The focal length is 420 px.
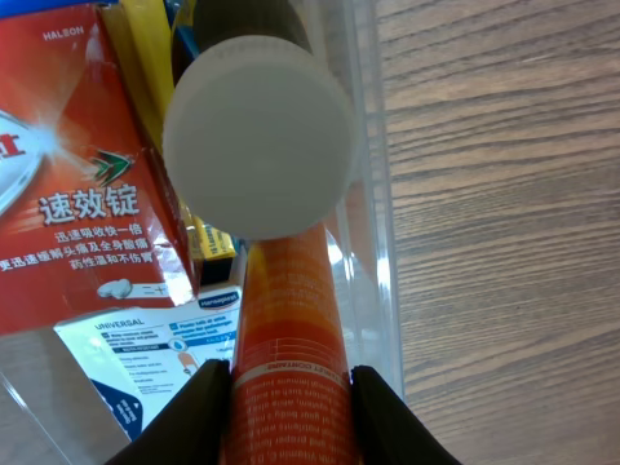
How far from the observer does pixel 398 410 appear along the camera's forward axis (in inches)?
2.79

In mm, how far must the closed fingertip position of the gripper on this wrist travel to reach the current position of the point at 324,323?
16

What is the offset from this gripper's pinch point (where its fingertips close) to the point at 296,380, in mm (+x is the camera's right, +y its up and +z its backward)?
(4, 6, 16)

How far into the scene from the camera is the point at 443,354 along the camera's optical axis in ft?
0.850

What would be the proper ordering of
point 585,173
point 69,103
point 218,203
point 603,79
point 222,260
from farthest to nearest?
point 585,173 → point 603,79 → point 222,260 → point 69,103 → point 218,203

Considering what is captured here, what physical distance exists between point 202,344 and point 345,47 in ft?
0.441

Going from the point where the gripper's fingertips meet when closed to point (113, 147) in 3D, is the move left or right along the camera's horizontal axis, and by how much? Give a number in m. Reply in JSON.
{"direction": "left", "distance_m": 0.045}

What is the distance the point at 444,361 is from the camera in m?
0.262

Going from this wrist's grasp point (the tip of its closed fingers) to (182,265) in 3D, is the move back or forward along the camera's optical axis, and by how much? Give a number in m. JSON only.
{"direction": "forward", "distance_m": 0.033}

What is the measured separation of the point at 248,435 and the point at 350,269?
15.2cm

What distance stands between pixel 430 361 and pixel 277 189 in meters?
0.227

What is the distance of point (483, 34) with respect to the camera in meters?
0.173

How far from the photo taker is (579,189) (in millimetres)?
215

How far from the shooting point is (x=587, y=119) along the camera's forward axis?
0.646 feet

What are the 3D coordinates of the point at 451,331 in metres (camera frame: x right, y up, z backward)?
(0.083, -0.058, -0.250)

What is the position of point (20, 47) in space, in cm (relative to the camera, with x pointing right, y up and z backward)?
(-6.7, 4.3, -9.2)

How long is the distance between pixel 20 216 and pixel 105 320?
0.219 feet

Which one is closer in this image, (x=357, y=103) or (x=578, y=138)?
(x=357, y=103)

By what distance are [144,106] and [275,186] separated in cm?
6.7

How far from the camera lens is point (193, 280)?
0.132 metres

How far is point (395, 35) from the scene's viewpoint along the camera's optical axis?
0.552 ft

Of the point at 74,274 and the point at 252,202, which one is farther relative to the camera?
the point at 74,274

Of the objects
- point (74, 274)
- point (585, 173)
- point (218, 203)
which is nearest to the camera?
point (218, 203)

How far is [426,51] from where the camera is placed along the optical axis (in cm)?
17.3

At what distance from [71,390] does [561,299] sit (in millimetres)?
290

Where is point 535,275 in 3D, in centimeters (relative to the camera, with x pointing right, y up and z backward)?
(12.5, -2.4, -23.8)

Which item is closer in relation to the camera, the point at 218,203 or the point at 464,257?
the point at 218,203
